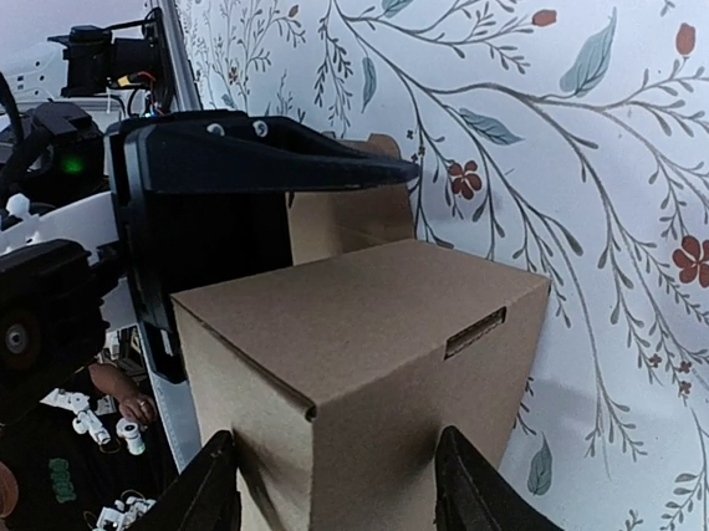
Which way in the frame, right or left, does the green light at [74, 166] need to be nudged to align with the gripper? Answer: right
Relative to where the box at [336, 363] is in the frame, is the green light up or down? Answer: up
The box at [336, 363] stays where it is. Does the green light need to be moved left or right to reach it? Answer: right
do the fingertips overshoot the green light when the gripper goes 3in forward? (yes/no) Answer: no
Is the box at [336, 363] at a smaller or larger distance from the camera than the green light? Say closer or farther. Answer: closer
